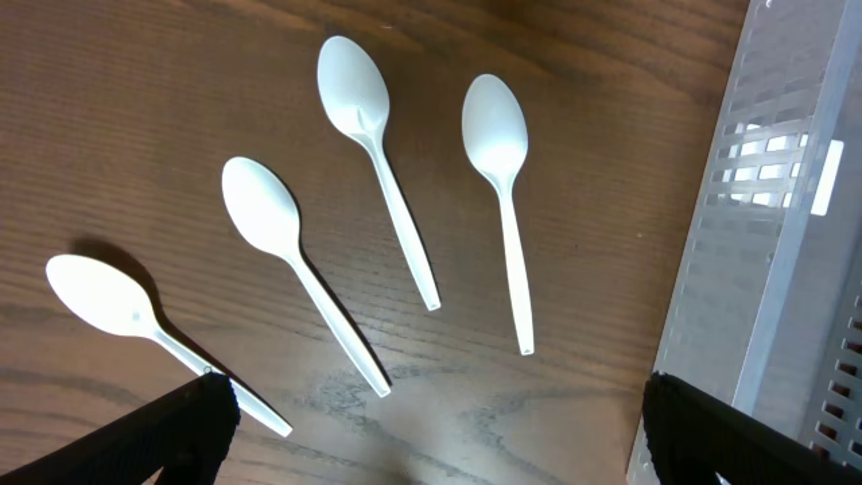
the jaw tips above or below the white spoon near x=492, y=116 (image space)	below
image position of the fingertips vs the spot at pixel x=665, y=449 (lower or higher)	higher
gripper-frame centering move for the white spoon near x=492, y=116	right by 3.4 cm, up by 2.7 cm
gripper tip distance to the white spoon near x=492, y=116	19.3 cm
